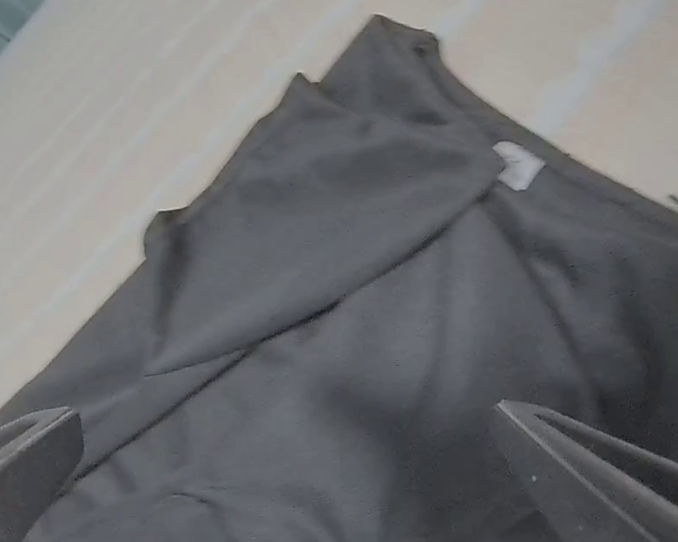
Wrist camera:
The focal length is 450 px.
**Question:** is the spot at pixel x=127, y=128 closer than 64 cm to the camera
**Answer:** Yes.

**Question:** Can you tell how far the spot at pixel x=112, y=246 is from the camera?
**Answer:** Its depth is about 28.5 cm.

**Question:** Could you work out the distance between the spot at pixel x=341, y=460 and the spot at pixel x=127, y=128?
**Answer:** The distance is about 31.2 cm.

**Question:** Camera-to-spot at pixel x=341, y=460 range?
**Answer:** 15.1 cm.

